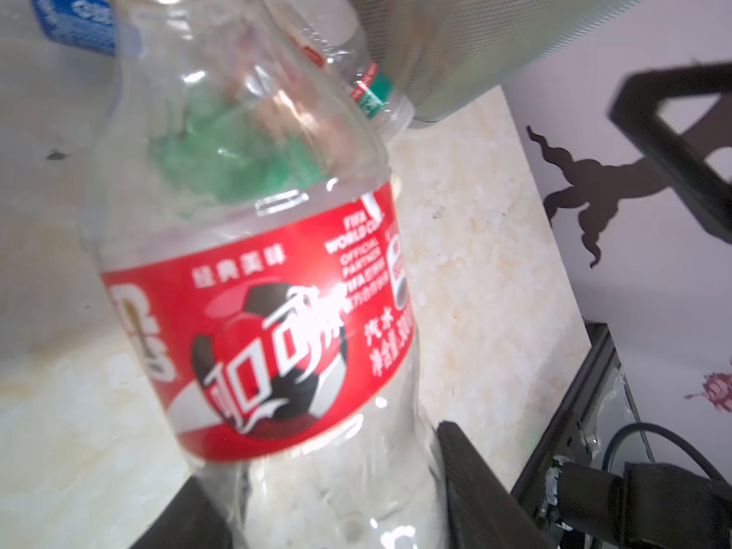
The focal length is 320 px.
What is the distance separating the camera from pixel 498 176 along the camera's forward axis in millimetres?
468

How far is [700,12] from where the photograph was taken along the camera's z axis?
41.3 cm

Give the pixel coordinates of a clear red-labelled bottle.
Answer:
[271,338]

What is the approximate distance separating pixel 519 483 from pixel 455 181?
0.332 meters

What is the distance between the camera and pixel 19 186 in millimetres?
150

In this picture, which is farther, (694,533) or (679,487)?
(679,487)

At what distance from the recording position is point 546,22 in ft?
0.753

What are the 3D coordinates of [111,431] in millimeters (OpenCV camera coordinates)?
(-138, 79, 163)

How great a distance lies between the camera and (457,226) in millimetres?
387

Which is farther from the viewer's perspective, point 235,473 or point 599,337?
point 599,337

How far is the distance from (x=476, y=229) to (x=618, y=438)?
0.386m

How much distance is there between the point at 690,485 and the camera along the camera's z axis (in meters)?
0.323

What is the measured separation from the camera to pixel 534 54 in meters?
0.267

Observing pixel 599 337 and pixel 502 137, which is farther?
pixel 599 337

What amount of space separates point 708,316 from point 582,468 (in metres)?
0.321

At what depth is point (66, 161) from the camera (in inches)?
6.44

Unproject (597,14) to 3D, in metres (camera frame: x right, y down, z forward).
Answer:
(0.153, -0.162, 0.222)

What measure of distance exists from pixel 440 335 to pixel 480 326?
7.1 cm
